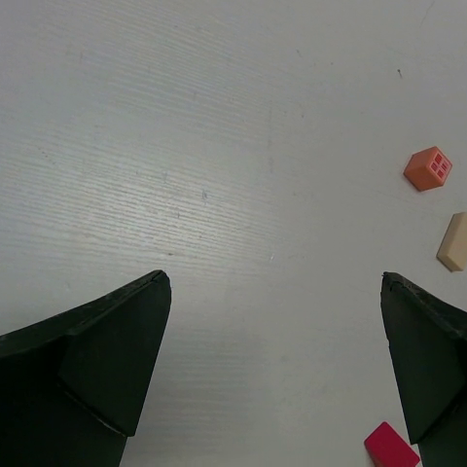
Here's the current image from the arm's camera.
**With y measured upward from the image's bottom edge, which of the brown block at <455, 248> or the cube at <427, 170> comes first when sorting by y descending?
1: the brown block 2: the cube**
2

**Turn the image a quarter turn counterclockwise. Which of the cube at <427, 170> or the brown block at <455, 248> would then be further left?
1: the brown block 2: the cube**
2

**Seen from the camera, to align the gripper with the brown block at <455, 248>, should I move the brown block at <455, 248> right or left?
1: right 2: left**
2

